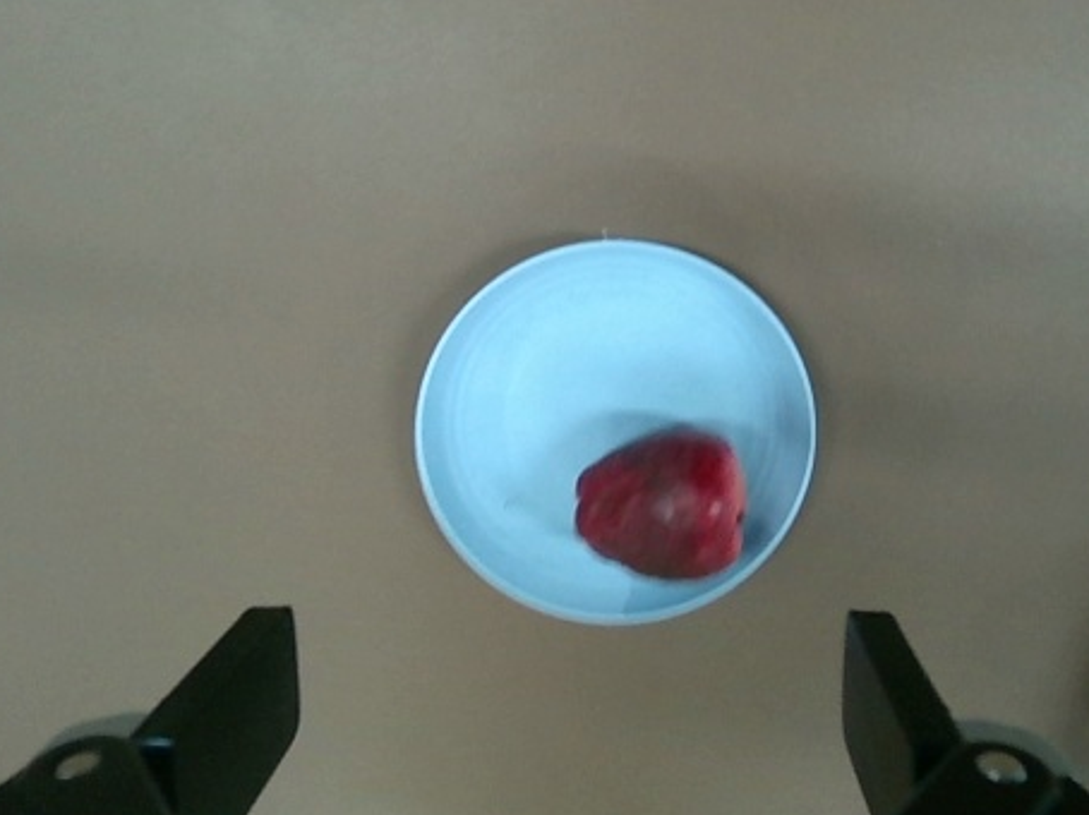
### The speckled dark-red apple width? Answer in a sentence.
The breadth of the speckled dark-red apple is about 8.4 cm.

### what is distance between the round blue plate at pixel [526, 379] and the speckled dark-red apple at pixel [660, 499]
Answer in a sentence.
Between the round blue plate and the speckled dark-red apple, the distance is 9.6 cm.

